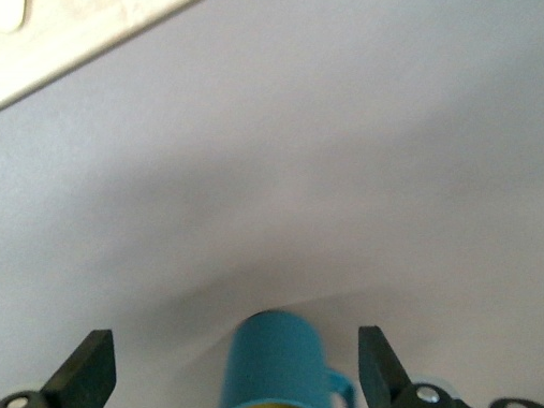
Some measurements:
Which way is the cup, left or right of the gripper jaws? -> Right
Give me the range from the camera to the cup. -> 23.3 cm
